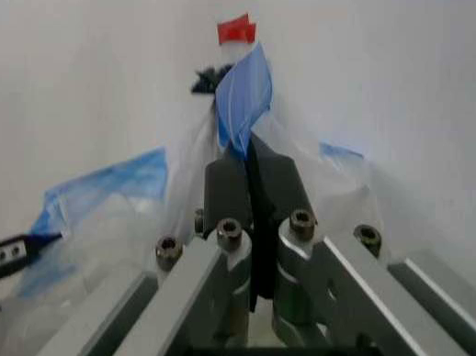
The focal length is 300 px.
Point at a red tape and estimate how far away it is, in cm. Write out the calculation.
Pixel: (235, 29)
Edges: (217, 30), (256, 27)
Span in pixels = sqrt((256 - 217)^2 + (30 - 27)^2) = 39 px
True span ≈ 6.1 cm
Depth = focal length * true span / span in pixels = 300 * 6.1 / 39 = 46.9 cm
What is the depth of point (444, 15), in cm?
33.8
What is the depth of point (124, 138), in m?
0.535
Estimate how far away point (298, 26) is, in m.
0.407
